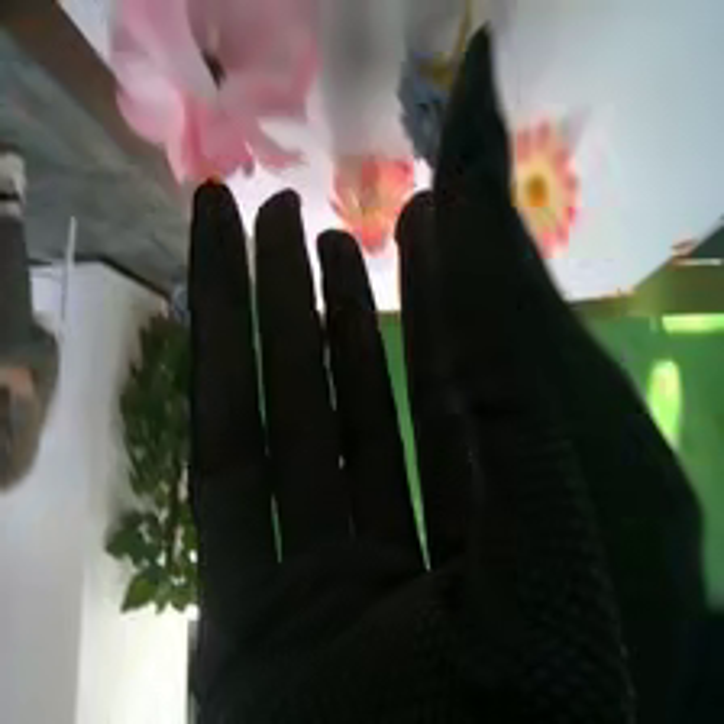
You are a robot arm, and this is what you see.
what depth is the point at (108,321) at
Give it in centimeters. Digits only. 252.0
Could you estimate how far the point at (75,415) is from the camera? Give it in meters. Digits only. 2.338
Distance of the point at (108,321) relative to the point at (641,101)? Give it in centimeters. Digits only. 304.0
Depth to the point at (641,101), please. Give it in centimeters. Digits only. 15.3
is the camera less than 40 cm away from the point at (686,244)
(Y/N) Y
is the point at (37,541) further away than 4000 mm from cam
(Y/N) N
